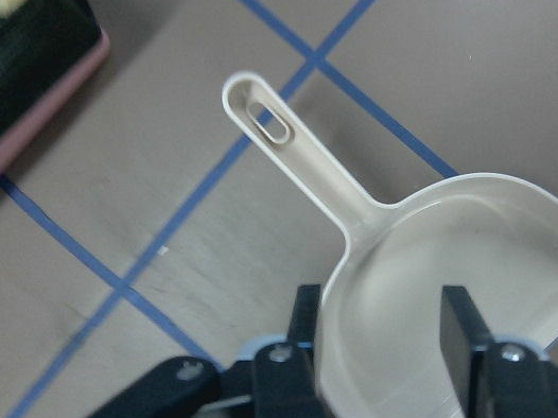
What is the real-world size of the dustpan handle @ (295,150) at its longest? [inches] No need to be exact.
6 in

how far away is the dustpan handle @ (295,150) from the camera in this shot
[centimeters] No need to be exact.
36 cm

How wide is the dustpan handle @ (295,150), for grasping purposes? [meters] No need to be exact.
0.03 m

